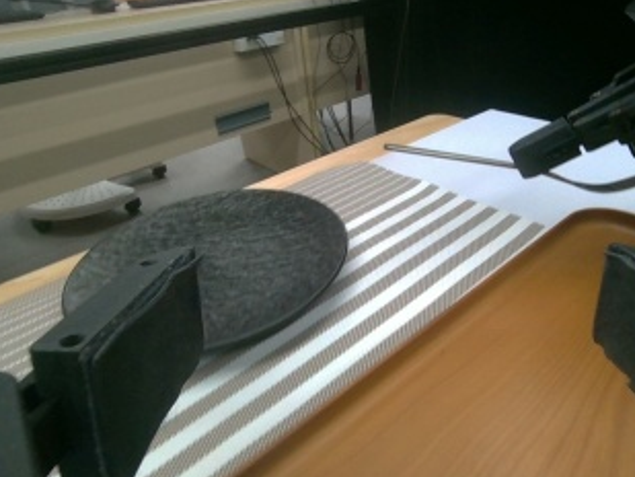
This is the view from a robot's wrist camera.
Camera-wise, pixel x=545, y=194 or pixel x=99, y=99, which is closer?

pixel x=545, y=194

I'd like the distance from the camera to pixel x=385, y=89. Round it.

1.5 m

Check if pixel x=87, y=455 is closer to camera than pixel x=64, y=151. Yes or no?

yes

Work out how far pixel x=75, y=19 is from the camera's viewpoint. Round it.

1.2 m

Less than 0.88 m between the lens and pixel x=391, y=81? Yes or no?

no

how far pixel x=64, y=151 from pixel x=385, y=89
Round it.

1.0 m

